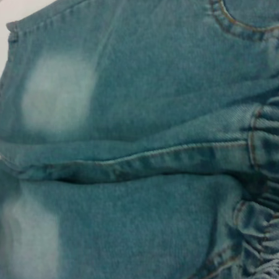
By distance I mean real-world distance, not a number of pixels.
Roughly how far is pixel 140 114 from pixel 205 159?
95 mm

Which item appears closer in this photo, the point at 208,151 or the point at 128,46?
the point at 208,151

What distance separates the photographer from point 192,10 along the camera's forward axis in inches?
12.42

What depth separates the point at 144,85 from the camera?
33.9 centimetres

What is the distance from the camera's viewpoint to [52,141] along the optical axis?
0.43 metres

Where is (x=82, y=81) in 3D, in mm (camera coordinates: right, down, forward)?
(-64, -65, 418)

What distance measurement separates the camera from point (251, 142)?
22.6 centimetres

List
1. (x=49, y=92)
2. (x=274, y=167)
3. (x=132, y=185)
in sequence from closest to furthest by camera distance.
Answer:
(x=274, y=167) → (x=132, y=185) → (x=49, y=92)

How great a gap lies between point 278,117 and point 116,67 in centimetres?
19.9

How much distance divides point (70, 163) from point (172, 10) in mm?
167

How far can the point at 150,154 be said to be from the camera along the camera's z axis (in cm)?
28.3

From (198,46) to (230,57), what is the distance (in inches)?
1.45

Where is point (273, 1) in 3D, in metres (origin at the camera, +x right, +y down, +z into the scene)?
(0.091, -0.094, 0.257)

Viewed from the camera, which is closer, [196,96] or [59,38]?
[196,96]

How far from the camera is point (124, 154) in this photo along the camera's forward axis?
30.3 cm

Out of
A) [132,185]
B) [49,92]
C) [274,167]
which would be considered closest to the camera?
[274,167]

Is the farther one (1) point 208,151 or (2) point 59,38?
(2) point 59,38

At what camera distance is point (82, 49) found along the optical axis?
16.98 inches

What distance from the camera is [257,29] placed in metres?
0.26

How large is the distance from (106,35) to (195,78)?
5.85 inches

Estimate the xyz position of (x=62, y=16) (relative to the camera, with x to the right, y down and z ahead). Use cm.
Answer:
(-9.7, -15.6, 47.7)

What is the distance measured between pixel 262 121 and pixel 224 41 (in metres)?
0.09

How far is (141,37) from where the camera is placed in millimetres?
358
